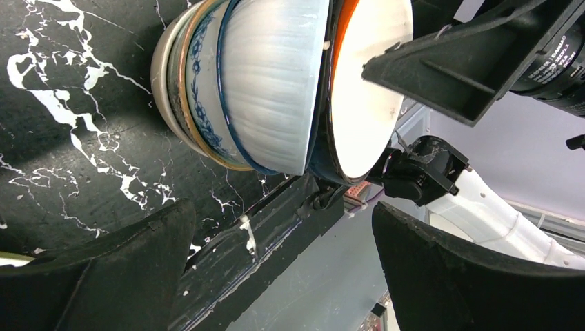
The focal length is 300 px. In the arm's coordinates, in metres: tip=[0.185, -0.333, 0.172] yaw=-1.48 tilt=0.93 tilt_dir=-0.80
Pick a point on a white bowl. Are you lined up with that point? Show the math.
White bowl: at (271, 54)
Going straight down, the gripper lands at: (151, 146)
Gap right in the picture ≈ 0.003 m
Gap up in the picture ≈ 0.070 m
Picture right, in the arm's axes = (cos(yaw), sin(yaw)) = (cos(-1.48), sin(-1.48)) = (0.091, -0.996)
Picture up, in the arm's axes = (-sin(yaw), cos(yaw)) = (0.996, 0.091)
Move = gap right · picture right + gap up · picture up = 0.003 · (0.091, -0.996) + 0.070 · (0.996, 0.091) = (0.070, 0.003) m
Goal = tip + move = (0.185, -0.333) + (0.070, 0.003) = (0.255, -0.330) m
Distance to move = √(0.070² + 0.003²) = 0.070 m
Lined up (within 0.02 m)? 0.070 ≥ 0.02, so no
